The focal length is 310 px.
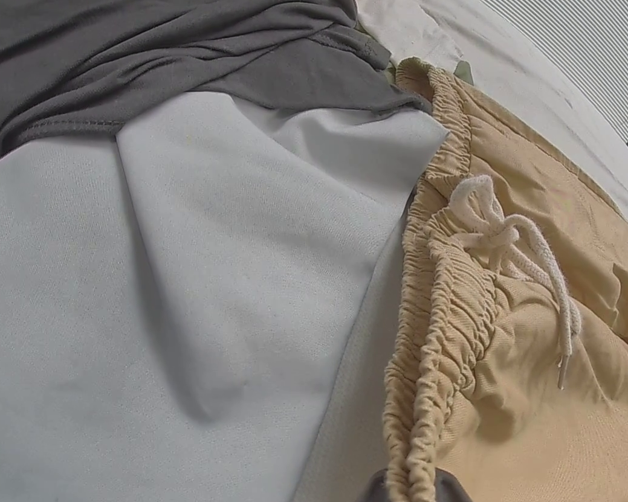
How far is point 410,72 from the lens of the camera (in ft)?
0.742

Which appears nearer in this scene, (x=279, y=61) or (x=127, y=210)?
(x=127, y=210)

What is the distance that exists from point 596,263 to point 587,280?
16 millimetres

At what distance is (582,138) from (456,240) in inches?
20.75

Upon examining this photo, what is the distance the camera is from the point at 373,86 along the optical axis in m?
0.177

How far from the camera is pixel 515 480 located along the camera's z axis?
0.105 meters

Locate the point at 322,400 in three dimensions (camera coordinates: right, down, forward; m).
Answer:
(0.001, 0.057, 0.113)

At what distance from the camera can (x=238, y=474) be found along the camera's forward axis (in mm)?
89

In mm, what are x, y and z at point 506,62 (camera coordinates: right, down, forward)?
(292, -332, 426)

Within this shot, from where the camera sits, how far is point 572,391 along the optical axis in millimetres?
142

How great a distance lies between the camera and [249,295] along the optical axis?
0.112 m

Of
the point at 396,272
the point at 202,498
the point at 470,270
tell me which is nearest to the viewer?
the point at 202,498

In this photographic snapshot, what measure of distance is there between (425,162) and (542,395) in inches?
5.93

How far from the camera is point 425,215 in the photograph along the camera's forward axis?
0.160 meters

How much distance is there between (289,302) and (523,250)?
0.125 metres

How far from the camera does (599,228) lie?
0.254m

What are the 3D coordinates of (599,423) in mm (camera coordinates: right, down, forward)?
(203, 122, 141)

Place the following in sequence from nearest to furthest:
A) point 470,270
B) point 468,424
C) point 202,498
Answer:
1. point 202,498
2. point 468,424
3. point 470,270

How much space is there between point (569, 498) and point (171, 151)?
0.879 ft

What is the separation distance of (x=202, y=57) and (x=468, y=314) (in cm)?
16.1

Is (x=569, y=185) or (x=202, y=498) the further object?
(x=569, y=185)

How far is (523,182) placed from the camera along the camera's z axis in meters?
0.169

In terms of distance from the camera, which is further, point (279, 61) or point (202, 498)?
point (279, 61)
